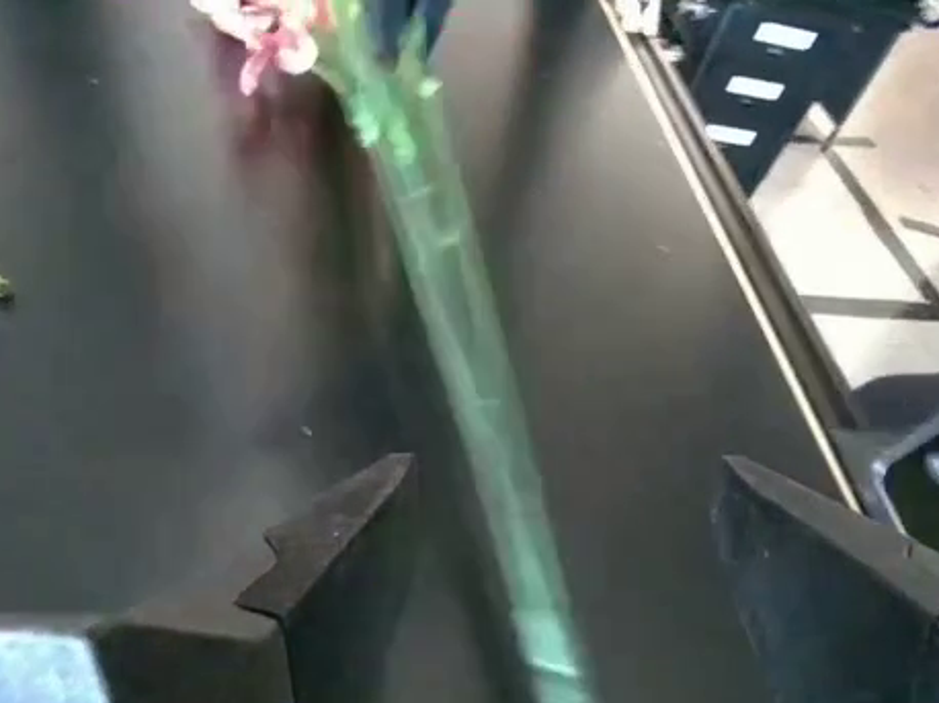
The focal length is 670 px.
Is the green stem at 458,369 on the gripper's line, within 41 millimeters? (Y/N)
Y

How deep is the green stem at 458,369 relative to the fingertips, in the gripper's pointing direction? Answer in mm. Digits only.
85

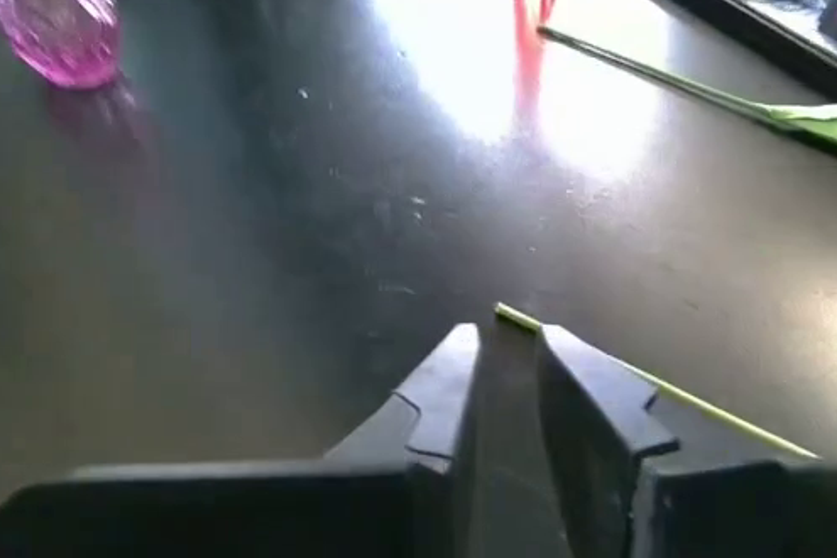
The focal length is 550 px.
How deep is the small purple vase at 54,17 relative to the fingertips, in the gripper's pointing direction? Answer in mm. Digits only.
228

